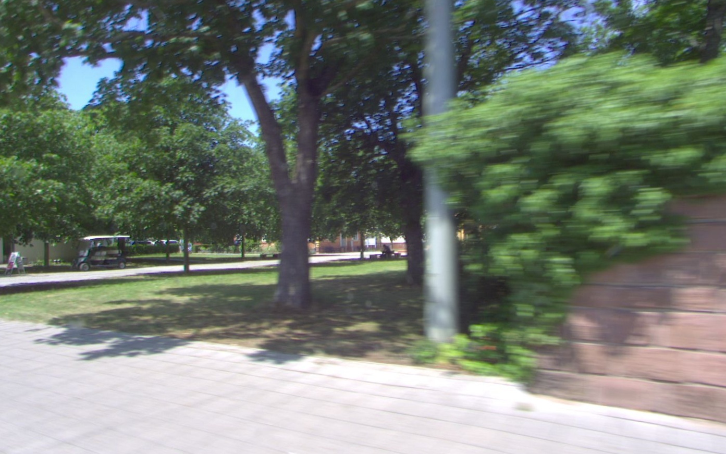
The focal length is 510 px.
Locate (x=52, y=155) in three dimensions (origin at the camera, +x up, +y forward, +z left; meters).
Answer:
(2.13, 15.49, 9.67)

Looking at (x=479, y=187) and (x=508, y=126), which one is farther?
(x=479, y=187)

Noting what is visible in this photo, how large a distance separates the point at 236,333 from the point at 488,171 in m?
4.64

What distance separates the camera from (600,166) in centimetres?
371

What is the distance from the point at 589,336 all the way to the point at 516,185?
1.22m

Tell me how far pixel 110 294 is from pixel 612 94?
13.2 meters

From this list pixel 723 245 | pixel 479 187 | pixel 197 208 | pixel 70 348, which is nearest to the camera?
pixel 723 245

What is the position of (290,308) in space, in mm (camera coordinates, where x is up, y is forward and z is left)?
(-1395, 9037, 1303)

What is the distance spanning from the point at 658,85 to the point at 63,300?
13063mm

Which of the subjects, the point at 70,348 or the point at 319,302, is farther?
the point at 319,302

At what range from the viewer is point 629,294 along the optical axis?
3818mm

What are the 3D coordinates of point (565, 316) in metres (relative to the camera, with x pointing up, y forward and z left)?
(-0.67, 4.03, -1.56)

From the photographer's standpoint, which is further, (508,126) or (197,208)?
(197,208)

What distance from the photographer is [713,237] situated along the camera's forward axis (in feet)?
11.8

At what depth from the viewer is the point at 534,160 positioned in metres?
3.88

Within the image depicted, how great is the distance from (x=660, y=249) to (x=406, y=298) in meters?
8.03

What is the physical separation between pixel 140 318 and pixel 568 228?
311 inches

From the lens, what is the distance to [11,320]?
351 inches

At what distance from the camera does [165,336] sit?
7.04 metres

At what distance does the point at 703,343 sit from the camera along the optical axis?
3597 mm

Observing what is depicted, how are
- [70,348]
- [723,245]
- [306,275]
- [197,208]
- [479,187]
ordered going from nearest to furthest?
[723,245] → [479,187] → [70,348] → [306,275] → [197,208]

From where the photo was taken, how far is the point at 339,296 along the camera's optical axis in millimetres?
12127

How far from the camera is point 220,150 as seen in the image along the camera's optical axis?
71.8ft
